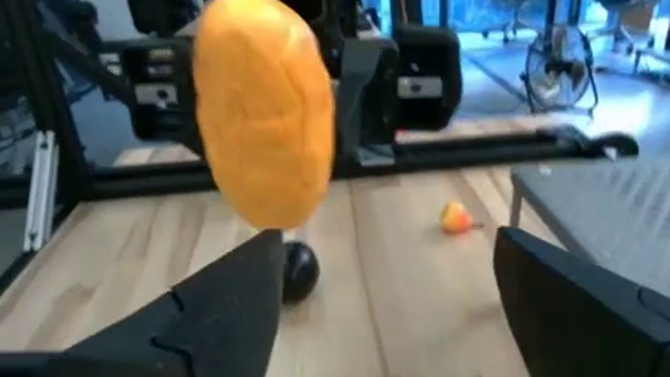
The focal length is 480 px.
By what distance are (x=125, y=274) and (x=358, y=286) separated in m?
0.250

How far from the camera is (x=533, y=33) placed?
4.589 meters

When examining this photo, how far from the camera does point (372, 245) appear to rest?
54.2cm

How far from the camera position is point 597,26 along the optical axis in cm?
436.3

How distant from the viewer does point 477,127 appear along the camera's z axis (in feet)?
2.723

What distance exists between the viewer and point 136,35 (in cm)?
209.5

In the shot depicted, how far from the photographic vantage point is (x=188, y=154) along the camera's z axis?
0.785 m

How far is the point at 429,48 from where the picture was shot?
258 millimetres

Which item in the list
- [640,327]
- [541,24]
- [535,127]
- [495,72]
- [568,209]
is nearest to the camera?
[640,327]

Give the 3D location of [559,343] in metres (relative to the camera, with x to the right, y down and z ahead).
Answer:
(0.038, 0.026, 0.080)

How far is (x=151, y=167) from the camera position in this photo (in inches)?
28.47

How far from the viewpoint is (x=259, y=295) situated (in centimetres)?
8.7

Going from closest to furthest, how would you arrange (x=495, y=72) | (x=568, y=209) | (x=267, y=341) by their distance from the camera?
(x=267, y=341) → (x=568, y=209) → (x=495, y=72)

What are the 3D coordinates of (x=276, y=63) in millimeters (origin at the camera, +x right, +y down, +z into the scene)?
(-19, -40, 155)

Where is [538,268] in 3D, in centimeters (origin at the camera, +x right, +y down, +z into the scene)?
(3.6, 1.4, 8.5)

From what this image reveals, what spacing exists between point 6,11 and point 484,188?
61.9 cm

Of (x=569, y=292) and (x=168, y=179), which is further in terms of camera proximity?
(x=168, y=179)

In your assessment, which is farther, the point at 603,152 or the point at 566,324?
the point at 603,152

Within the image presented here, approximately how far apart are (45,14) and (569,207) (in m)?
0.613

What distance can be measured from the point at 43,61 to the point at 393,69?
1.719 feet

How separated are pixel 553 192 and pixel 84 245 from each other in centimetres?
51.9

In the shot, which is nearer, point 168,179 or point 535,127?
point 168,179

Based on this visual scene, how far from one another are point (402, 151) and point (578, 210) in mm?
408
